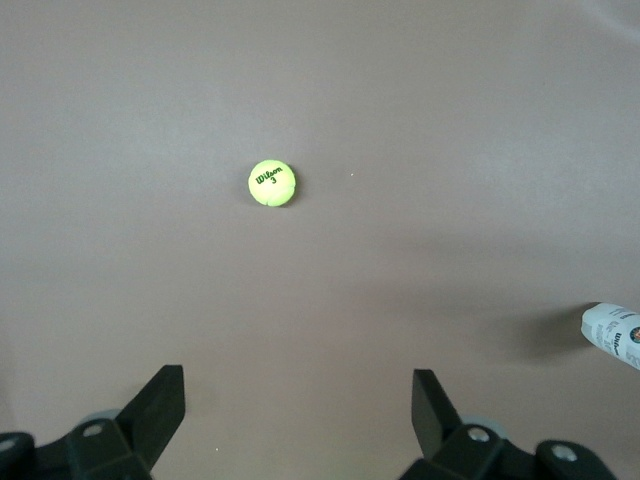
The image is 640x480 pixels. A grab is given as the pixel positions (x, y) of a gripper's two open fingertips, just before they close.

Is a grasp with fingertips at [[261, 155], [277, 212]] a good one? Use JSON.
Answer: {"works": true}

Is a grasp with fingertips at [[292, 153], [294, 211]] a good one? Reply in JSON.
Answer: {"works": false, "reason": "slips"}

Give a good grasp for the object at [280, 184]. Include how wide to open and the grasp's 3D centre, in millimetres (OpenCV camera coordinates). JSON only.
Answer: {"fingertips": [[269, 211], [276, 154]], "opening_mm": 85, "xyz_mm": [-75, -92, 581]}

